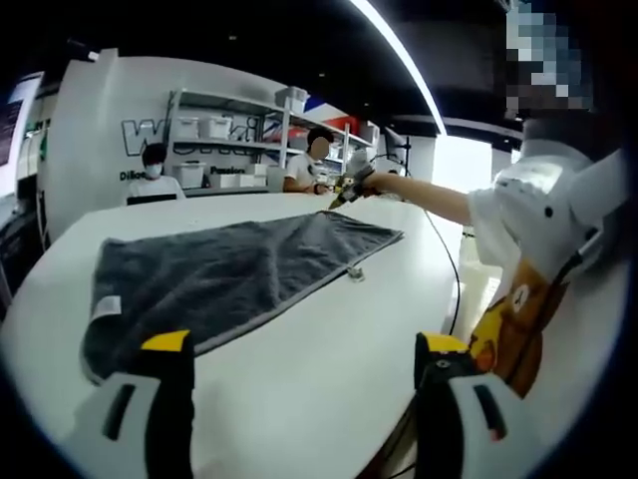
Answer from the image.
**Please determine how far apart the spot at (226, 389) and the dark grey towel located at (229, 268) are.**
17.3 cm

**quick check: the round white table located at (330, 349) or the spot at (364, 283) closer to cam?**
the round white table located at (330, 349)

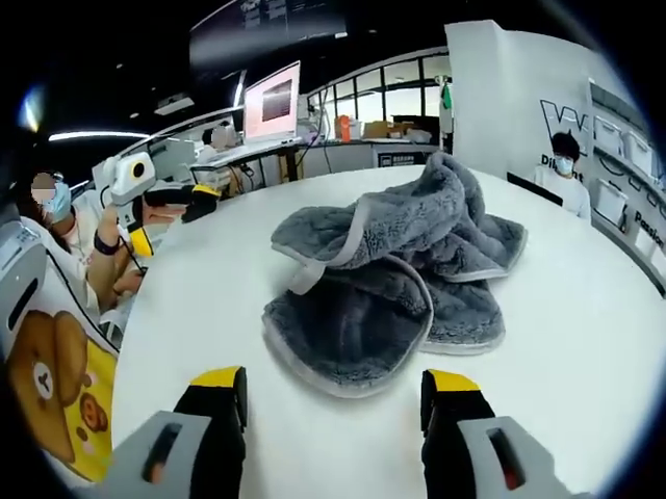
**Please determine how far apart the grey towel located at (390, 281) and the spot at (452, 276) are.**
6.8 cm

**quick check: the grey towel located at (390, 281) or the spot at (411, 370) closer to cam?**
the spot at (411, 370)

